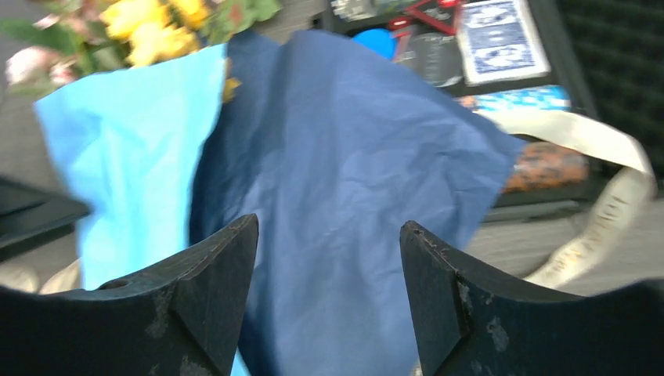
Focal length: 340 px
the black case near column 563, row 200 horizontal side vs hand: Right.
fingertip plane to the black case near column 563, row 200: 7.9 cm.
